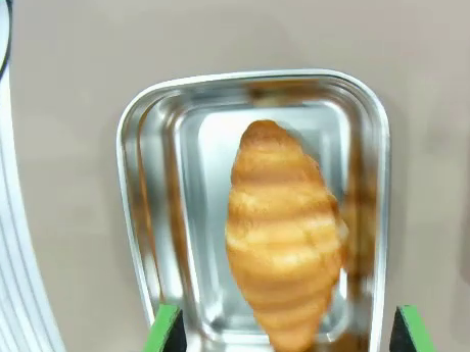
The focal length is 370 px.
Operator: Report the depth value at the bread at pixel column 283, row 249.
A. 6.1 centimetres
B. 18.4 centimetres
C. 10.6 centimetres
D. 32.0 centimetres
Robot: B. 18.4 centimetres
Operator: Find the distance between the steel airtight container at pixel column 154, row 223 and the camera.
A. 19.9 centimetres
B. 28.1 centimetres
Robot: A. 19.9 centimetres
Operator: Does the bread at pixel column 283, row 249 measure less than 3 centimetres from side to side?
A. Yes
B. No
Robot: B. No
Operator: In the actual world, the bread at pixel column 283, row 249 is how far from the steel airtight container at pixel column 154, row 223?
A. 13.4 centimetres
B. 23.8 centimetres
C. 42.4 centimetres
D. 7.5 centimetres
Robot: D. 7.5 centimetres
